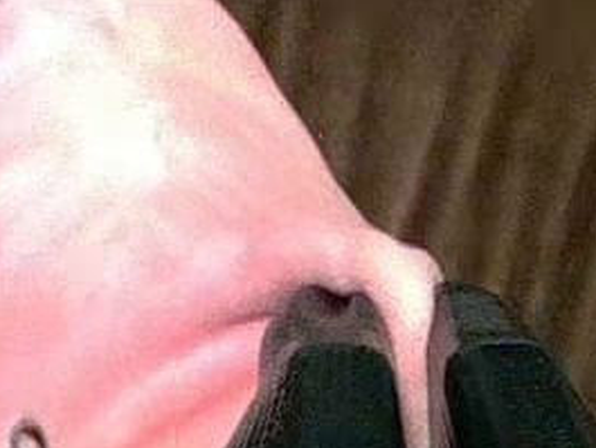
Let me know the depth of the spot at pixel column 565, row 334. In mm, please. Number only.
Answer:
425
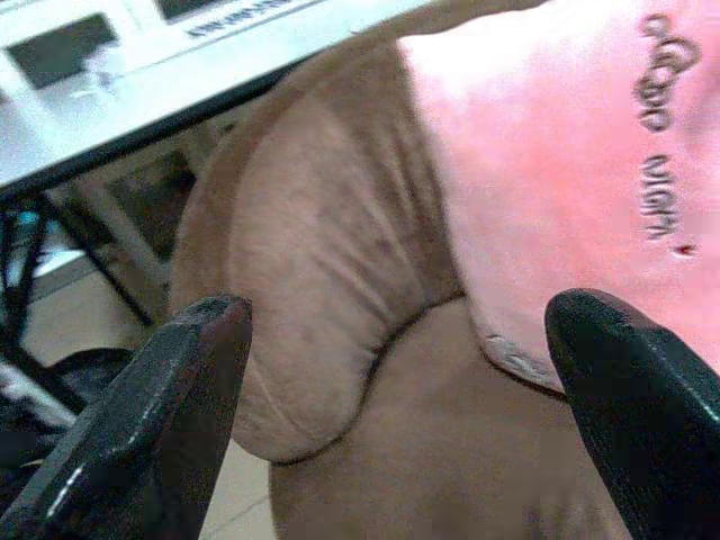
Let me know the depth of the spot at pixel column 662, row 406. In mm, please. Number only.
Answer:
65
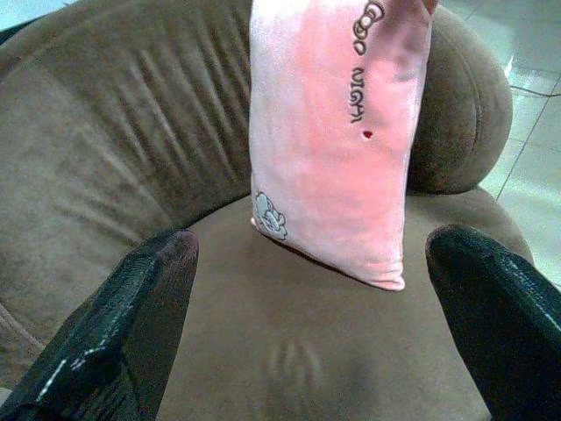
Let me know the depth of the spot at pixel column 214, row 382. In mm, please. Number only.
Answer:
451
